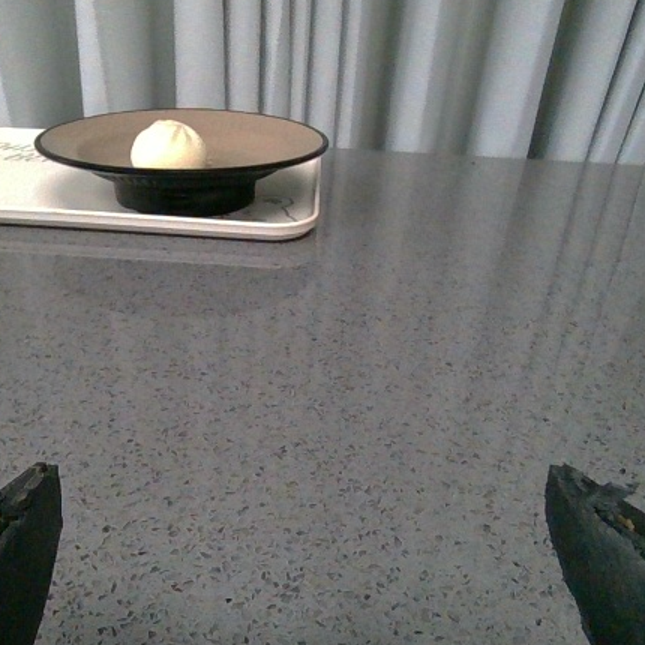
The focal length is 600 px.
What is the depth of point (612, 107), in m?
0.613
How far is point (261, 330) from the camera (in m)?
0.303
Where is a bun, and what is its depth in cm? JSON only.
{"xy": [165, 141], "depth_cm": 43.2}
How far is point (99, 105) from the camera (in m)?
0.659
